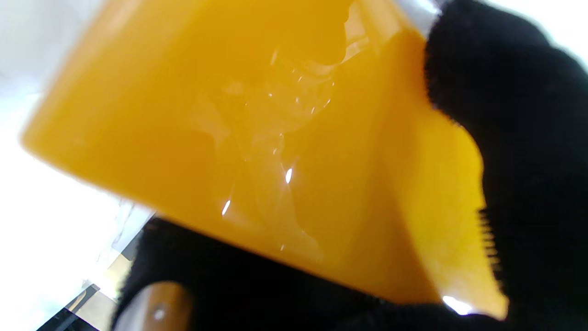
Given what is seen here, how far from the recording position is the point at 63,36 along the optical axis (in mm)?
116

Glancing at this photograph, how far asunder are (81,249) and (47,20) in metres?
0.397

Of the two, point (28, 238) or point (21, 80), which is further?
point (28, 238)

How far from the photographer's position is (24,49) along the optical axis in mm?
107

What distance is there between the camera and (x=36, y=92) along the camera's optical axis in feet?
0.416

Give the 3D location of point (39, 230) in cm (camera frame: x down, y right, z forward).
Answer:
(6.0, -23.9, 23.3)

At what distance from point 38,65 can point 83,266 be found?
1.669ft

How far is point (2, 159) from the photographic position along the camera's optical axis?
0.460 feet

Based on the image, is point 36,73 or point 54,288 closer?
point 36,73

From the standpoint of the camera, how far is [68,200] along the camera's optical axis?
0.236m

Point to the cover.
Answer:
(257, 151)

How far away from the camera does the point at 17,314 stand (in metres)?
0.355

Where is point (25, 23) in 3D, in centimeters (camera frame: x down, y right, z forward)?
(-5.8, -10.9, 10.0)

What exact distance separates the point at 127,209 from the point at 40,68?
14.18 inches

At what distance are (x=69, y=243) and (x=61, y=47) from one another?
1.019 feet

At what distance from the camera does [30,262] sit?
26.9cm

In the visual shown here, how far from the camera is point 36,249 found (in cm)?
25.7

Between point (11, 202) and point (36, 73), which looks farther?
point (11, 202)
